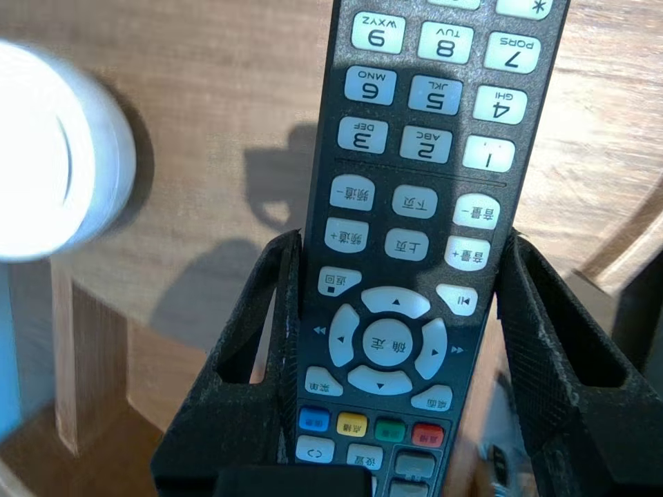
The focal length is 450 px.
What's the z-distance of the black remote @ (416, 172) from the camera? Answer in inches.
4.0 inches

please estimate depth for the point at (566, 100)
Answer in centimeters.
18.3 centimeters

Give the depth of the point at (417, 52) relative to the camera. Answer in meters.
0.094 meters

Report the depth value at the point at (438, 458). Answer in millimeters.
118 millimeters

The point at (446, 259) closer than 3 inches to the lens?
No

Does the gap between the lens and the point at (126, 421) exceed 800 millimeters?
No

